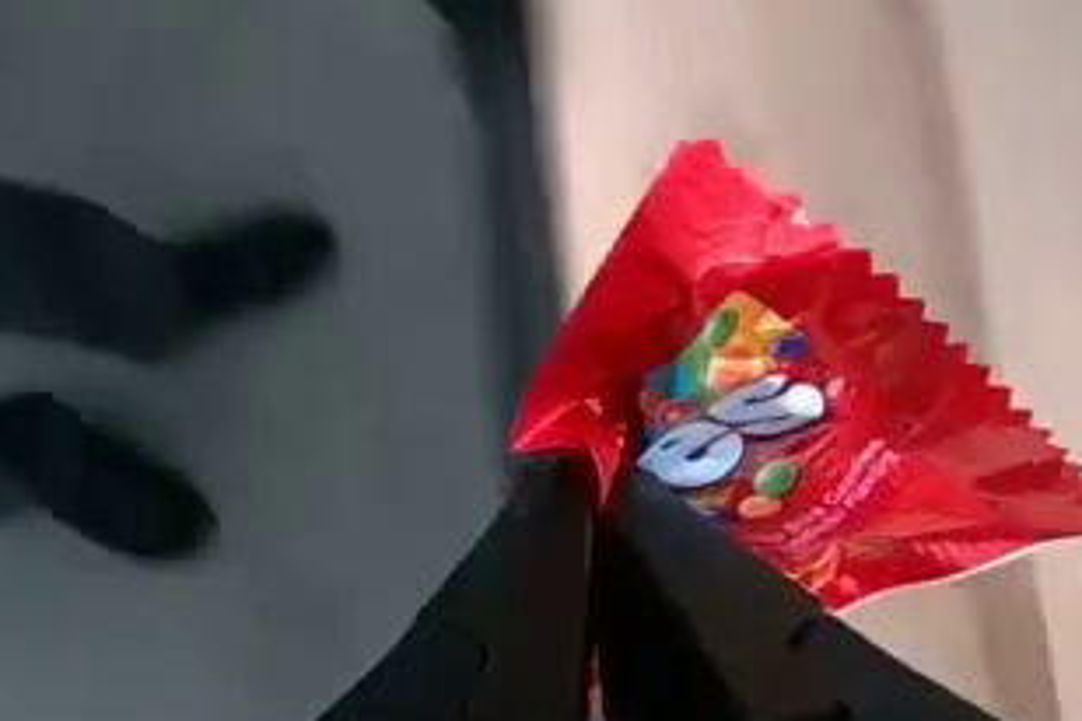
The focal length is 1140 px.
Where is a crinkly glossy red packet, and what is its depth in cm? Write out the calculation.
Location: (747, 372)
Opposite edges: (592, 281), (1003, 555)
Size in the image = sqrt((1003 - 592)**2 + (555 - 281)**2) = 494 px
Real size ~ 5.2 cm
Depth = focal length * real size / size in the image = 1140 * 5.2 / 494 = 12.0 cm
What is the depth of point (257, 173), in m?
1.30
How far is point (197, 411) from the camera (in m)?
1.27
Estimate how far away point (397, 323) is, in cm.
122.6
